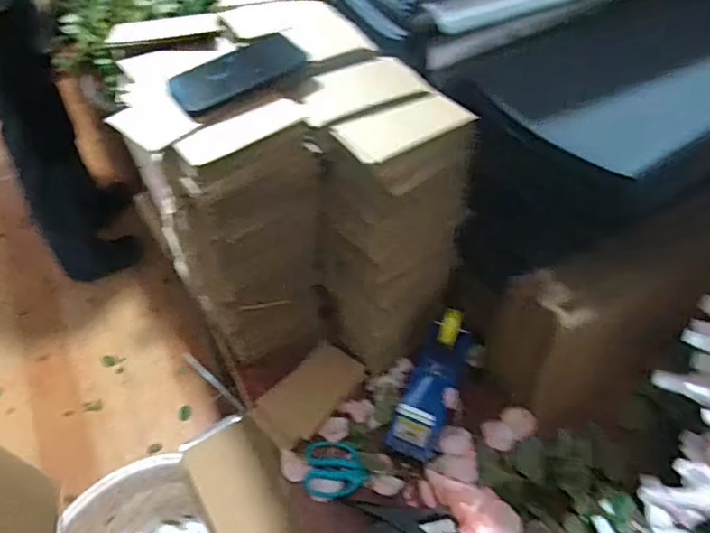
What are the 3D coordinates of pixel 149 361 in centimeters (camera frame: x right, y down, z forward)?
(-73.7, 34.1, 186.5)

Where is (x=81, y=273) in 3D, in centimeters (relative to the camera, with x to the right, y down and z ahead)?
(-110.2, 2.7, 207.7)

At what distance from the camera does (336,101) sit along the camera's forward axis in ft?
2.062

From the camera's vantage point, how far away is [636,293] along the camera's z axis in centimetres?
74.8

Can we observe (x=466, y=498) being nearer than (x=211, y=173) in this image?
No

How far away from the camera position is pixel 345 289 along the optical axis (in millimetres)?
800

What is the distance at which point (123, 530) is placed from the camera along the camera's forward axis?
1.262m

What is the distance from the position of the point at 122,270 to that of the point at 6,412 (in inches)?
26.96

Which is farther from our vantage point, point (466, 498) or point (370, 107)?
point (466, 498)

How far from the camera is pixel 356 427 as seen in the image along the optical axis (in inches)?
29.70

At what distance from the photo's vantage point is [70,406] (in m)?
1.754

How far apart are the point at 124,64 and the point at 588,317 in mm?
698

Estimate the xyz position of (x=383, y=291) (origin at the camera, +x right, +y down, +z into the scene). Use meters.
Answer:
(0.035, 0.031, 0.682)

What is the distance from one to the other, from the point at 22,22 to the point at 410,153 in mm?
1324

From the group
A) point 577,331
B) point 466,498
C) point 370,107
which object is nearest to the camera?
point 370,107

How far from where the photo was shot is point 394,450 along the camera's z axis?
28.98 inches

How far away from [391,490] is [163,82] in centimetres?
58.5

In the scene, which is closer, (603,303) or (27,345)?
(603,303)

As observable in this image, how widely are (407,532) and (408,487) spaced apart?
0.070m

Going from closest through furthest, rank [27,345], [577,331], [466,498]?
[466,498] → [577,331] → [27,345]

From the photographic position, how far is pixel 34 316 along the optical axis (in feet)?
6.535

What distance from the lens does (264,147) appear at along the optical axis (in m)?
0.583

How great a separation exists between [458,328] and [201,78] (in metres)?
0.451
